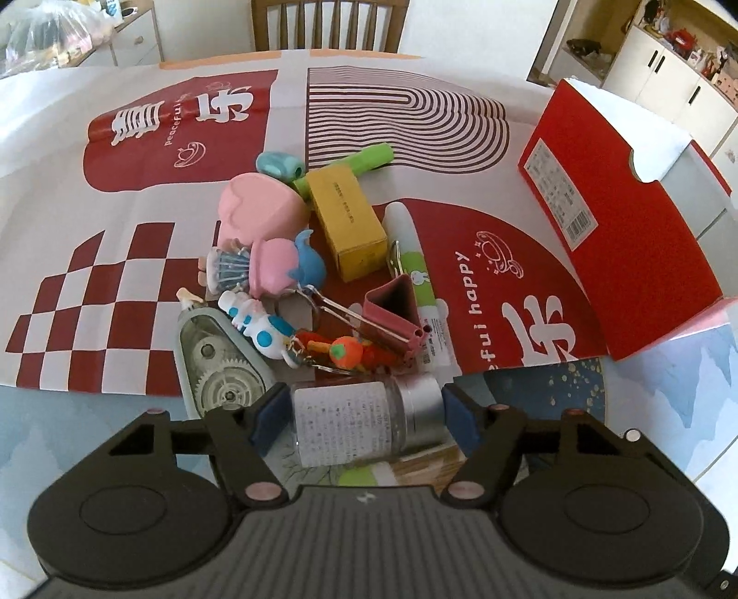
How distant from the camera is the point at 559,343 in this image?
0.690 feet

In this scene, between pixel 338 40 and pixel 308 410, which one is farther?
pixel 338 40

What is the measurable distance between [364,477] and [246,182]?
199 mm

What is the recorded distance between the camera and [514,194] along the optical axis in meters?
0.28

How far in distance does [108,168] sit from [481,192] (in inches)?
13.73

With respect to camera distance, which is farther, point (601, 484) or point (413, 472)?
point (413, 472)

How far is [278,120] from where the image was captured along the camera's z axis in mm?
286

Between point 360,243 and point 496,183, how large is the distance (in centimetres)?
16.5

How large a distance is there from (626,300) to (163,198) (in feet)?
1.18

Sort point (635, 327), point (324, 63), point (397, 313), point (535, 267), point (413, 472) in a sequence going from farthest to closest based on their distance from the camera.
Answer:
point (324, 63)
point (535, 267)
point (635, 327)
point (397, 313)
point (413, 472)

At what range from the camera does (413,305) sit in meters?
0.16

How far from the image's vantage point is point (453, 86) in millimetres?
355

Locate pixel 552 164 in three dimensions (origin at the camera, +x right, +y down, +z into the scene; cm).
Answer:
(16.2, -12.3, 24.7)

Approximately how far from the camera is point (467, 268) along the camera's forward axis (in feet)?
0.73

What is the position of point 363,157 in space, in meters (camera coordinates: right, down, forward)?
(-0.001, -0.114, 0.247)

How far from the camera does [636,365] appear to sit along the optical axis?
0.21 meters

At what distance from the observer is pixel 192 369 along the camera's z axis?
0.17 m

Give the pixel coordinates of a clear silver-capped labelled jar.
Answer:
(360, 422)
